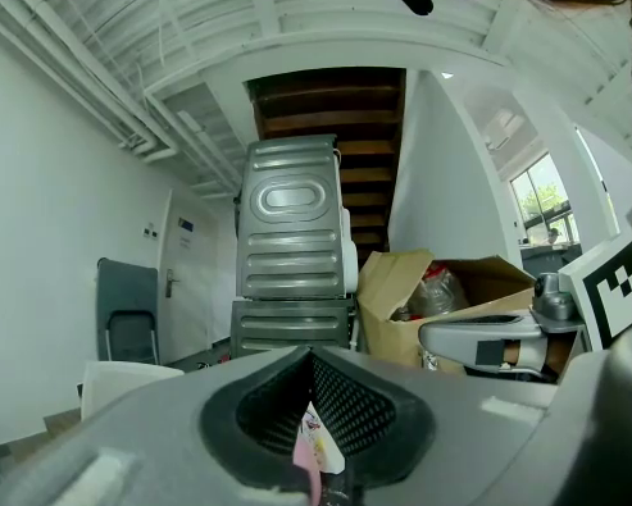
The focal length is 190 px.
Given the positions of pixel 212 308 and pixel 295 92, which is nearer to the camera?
pixel 295 92

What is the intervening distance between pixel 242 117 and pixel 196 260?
6.356 ft

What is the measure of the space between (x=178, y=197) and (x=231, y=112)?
4.490 feet

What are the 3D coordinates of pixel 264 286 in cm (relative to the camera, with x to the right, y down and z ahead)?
(-21.3, 14.0, 78.4)

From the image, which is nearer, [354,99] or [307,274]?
[307,274]

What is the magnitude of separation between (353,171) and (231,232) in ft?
6.947

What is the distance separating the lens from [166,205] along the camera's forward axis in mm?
1855

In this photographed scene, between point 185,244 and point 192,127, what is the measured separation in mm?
1449

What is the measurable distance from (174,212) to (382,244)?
8.708ft

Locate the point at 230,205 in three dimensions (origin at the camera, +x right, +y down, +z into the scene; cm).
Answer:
(-140.4, -78.6, 295.7)

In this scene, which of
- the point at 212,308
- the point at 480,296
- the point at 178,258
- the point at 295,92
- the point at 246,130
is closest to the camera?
the point at 480,296

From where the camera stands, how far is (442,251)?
1.309 m

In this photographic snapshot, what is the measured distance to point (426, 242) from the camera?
1.572m

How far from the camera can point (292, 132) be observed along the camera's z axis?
149.0cm

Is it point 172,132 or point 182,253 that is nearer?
point 172,132

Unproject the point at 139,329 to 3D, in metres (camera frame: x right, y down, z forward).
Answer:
(-1.535, 0.677, 1.246)

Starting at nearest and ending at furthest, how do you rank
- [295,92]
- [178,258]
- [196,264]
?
[295,92]
[178,258]
[196,264]

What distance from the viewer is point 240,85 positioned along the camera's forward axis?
1.093 metres

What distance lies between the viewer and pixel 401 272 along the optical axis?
64.0cm

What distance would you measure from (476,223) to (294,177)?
3.348ft

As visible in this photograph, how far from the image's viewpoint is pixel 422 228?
1621 mm

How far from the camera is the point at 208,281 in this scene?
2.663m

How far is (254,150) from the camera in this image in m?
0.914
